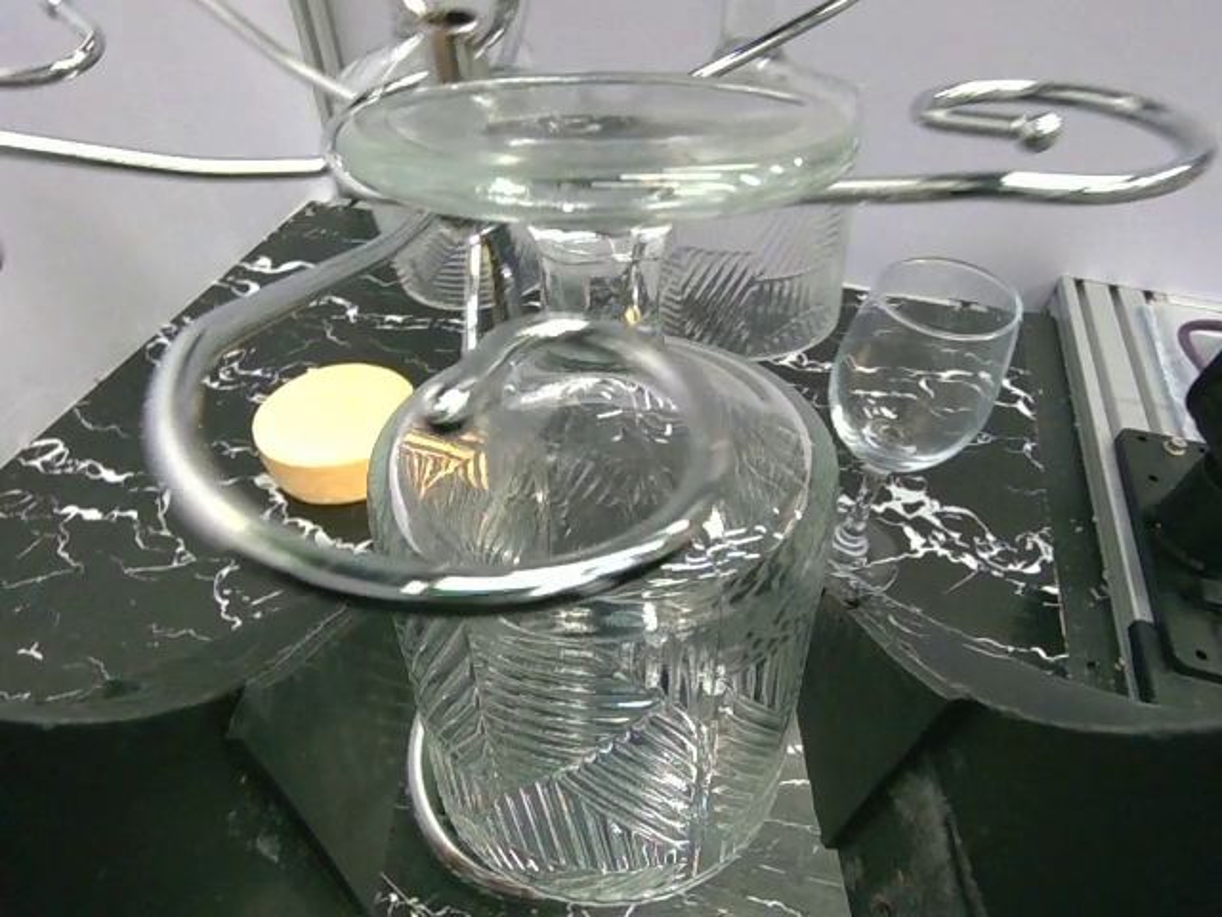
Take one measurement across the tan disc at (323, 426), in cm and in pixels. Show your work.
Physical span ≈ 10.3 cm
Edge pixels: (293, 495), (350, 364)
Span in pixels = sqrt((350 - 293)^2 + (495 - 364)^2) = 143 px
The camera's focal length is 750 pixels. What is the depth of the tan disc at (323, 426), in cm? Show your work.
Distance from the camera = focal length * physical span / span in pixels = 750 * 10.3 / 143 = 54.0 cm
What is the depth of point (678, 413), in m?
0.10
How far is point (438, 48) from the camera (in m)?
0.14
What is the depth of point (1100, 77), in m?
0.57
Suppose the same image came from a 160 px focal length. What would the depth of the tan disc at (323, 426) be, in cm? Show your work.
Distance from the camera = focal length * physical span / span in pixels = 160 * 10.3 / 143 = 11.5 cm
